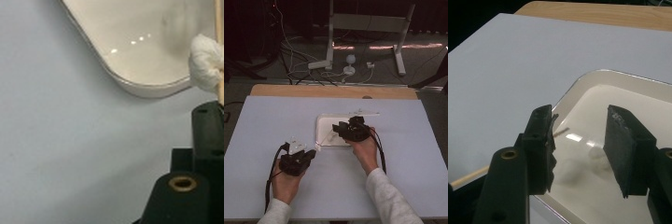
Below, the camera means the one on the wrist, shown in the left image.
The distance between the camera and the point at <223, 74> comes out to 5.0 inches.
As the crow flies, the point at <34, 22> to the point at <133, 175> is 5.2 inches.
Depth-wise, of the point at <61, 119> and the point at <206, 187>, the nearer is the point at <206, 187>.
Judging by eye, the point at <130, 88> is 7.6 inches from the camera.
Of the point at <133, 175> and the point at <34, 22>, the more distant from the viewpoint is the point at <34, 22>.
